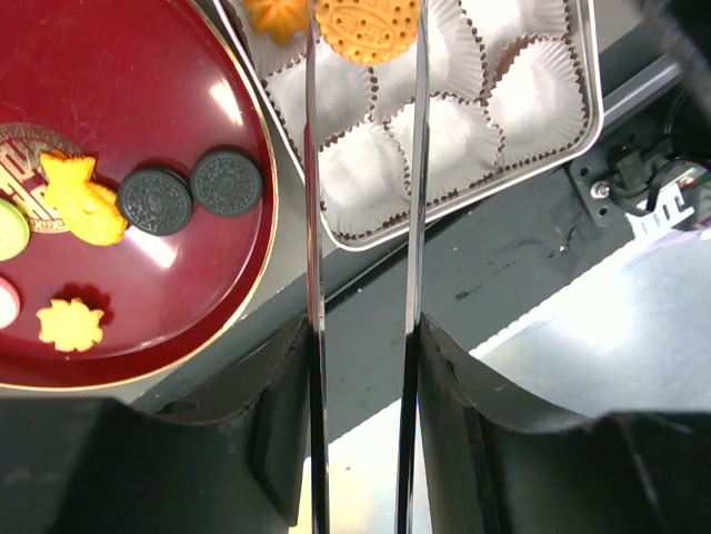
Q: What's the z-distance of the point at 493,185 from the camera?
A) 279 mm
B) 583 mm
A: A) 279 mm
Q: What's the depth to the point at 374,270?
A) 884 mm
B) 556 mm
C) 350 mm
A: C) 350 mm
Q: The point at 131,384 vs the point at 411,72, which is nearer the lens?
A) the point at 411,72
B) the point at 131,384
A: A) the point at 411,72
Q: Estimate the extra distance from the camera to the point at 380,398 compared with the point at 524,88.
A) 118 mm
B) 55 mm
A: A) 118 mm
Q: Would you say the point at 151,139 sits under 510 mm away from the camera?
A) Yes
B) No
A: A) Yes
